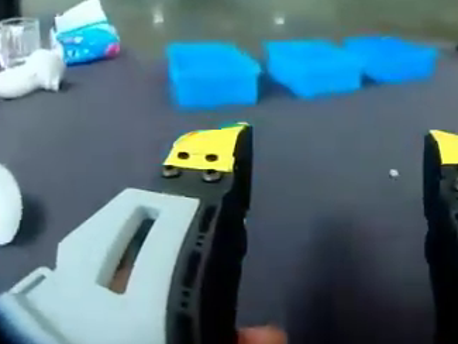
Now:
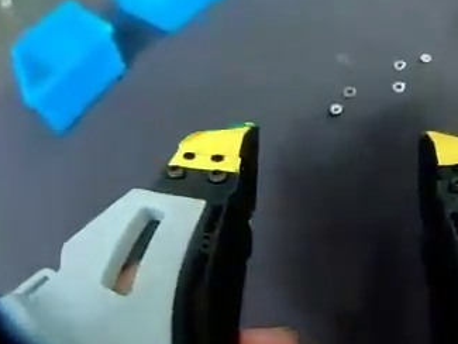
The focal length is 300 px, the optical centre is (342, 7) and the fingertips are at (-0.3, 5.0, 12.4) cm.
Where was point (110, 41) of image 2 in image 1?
[253, 78]
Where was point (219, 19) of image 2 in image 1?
[342, 103]
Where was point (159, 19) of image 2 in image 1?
[295, 85]
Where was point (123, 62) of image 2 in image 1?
[257, 98]
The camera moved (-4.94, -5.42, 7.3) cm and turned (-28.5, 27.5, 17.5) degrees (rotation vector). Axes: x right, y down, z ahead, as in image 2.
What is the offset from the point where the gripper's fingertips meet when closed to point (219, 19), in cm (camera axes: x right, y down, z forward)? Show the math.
Match in image 1: (342, 103)
Lens distortion: too large to triangulate
Depth by eye ≈ 31.4 cm
Right of the camera ≈ -13.8 cm
Down from the camera ≈ 1.3 cm
Offset = (right, down, depth) - fingertips = (-13.8, 1.3, 31.4) - (-0.3, 5.0, 12.4) = (-13.5, -3.7, 19.0) cm
Would closing now pinch that exact spot? no
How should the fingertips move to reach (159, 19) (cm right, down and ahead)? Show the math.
Match in image 1: (295, 85)
Lens distortion: significant, but it mostly cancels in the depth
Corrected for the turn = (295, 85) rotated by (28.5, -27.5, -17.5) degrees = (131, -29)
Shift in y = -29 - 19 = -48 px
Pixels from centre = -29 - 7 = -36 px
Depth = (focal length × move down - pixels from centre × move ahead) / shift = (300 × (-5.42) - (-36) × 7.3) / (-48) = (-1626 - (-262.8)) / (-48) = -1363.2 / (-48) = 28.4 cm
Right of the camera ≈ -20.0 cm
Down from the camera ≈ 1.3 cm
Offset = (right, down, depth) - fingertips = (-20.0, 1.3, 28.4) - (-0.3, 5.0, 12.4) = (-19.7, -3.7, 16.0) cm
Would closing now pinch that exact spot? no
